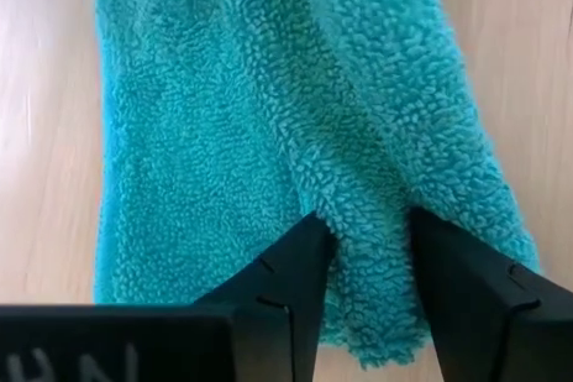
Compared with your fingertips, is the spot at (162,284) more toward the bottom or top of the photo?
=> bottom
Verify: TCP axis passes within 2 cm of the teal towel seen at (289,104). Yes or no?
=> no
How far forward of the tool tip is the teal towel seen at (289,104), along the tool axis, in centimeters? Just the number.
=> 0.5
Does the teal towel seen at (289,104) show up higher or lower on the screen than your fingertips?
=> higher
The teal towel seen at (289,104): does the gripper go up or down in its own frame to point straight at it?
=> up
